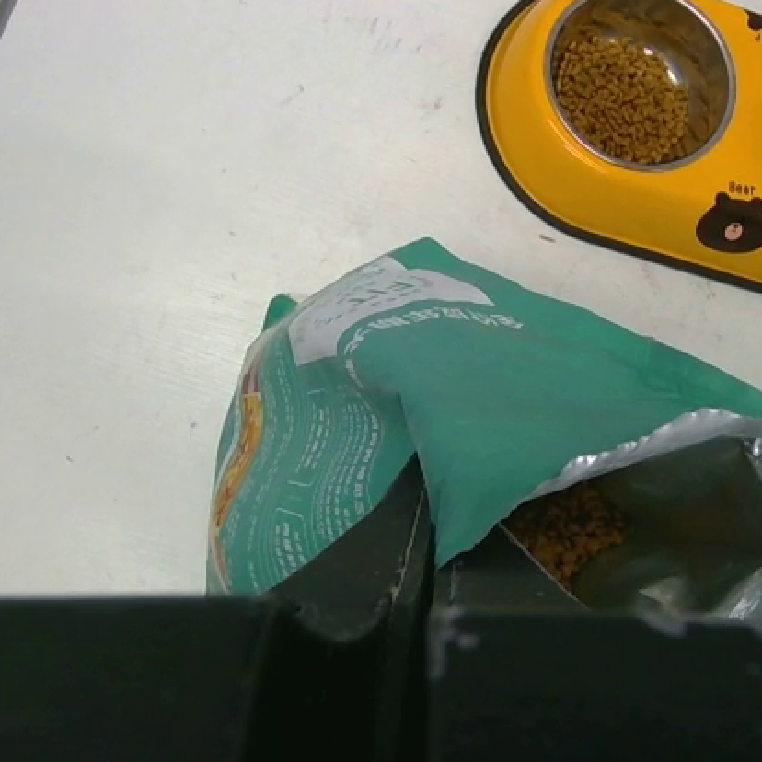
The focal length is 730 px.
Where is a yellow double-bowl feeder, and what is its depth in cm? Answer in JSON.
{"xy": [718, 210], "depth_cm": 50.0}
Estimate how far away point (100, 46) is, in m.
0.488
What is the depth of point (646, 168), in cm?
49.3
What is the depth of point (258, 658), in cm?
3.6
